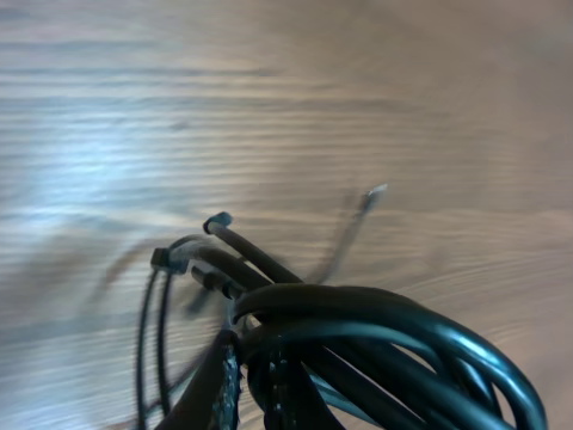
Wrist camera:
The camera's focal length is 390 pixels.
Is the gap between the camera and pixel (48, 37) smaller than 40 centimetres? Yes
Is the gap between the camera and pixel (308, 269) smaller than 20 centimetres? No
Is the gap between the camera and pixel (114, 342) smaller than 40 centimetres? Yes
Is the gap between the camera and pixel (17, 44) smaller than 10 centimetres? No
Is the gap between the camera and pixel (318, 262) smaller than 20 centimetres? No
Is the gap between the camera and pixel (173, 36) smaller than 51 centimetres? Yes
